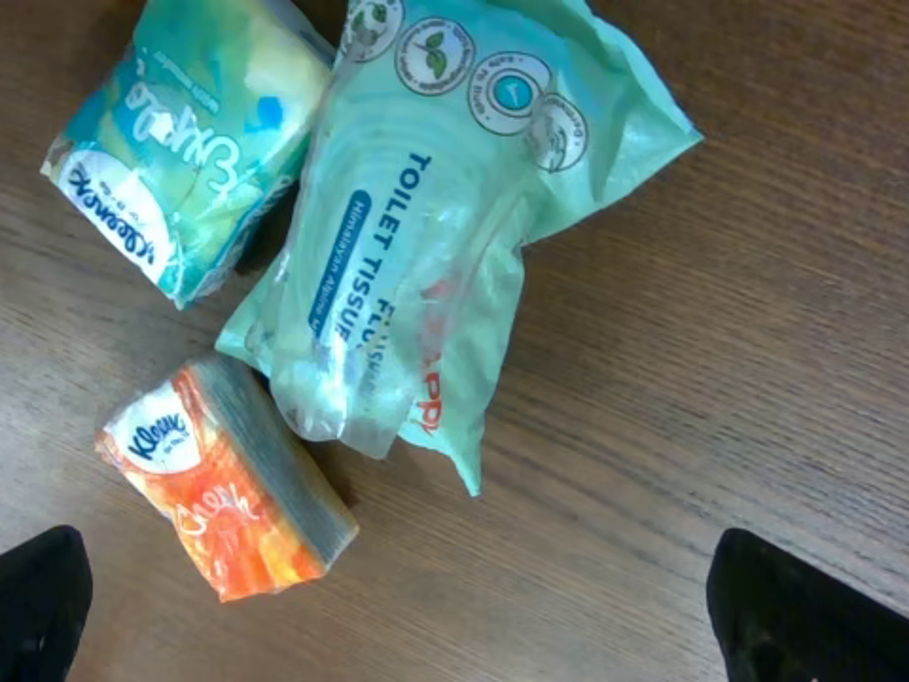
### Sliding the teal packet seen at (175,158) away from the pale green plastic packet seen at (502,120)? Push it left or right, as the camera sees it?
left

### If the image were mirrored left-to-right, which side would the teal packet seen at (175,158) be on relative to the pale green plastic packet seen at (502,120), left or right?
right

